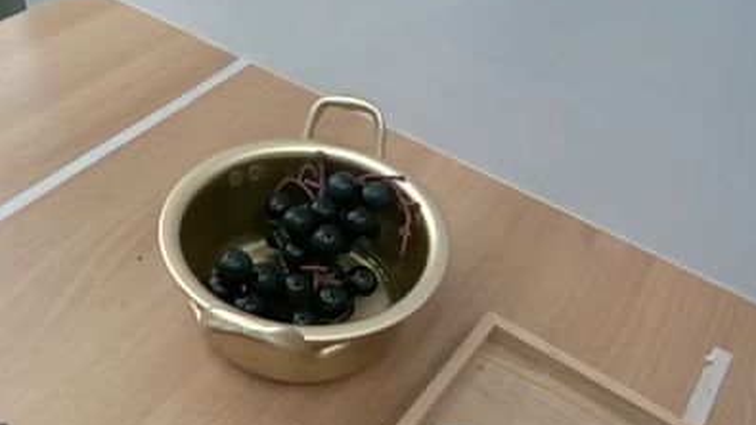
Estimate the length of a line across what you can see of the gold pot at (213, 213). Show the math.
True size ≈ 15.7 cm
Opposite edges: (250, 144), (372, 359)
Apparent size = sqrt((372 - 250)^2 + (359 - 144)^2) = 247 px
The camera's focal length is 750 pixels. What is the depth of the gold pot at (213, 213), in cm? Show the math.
Distance = focal length * true size / apparent size = 750 * 15.7 / 247 = 47.7 cm
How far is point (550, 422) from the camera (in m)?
0.417
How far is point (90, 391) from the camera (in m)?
0.424
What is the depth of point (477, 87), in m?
0.547
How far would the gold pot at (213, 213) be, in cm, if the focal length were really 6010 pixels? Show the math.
Distance = focal length * true size / apparent size = 6010 * 15.7 / 247 = 382.0 cm
